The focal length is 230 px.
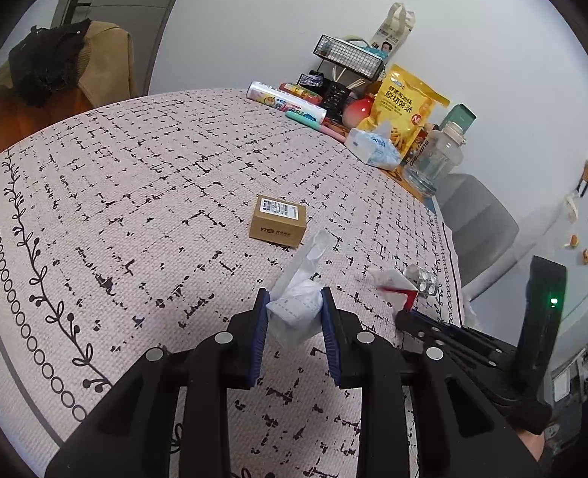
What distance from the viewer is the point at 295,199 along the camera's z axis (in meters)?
0.275

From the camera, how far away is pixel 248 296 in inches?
6.50

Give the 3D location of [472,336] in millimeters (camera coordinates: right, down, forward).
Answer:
(165, 91, 153)

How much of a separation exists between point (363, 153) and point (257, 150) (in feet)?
0.910

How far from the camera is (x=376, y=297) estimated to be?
0.222 meters

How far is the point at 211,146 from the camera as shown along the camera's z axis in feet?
0.910

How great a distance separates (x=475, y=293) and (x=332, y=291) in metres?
1.340

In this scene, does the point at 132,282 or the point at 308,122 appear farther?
the point at 308,122

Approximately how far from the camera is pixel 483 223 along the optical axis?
2.146 ft

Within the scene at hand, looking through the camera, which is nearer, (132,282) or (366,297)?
(132,282)

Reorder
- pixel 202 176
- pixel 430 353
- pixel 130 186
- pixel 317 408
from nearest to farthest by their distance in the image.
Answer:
pixel 430 353, pixel 317 408, pixel 130 186, pixel 202 176

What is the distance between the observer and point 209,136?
0.295 m

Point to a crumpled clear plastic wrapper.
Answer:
(298, 296)

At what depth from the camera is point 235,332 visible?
8.0 cm

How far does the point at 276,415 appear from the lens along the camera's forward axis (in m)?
0.113

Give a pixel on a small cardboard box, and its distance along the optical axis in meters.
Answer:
[277, 219], 0.192 meters

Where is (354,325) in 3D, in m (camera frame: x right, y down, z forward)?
(0.024, 0.035, 0.086)

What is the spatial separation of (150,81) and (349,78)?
5.014 ft

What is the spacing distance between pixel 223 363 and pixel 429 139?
26.38 inches
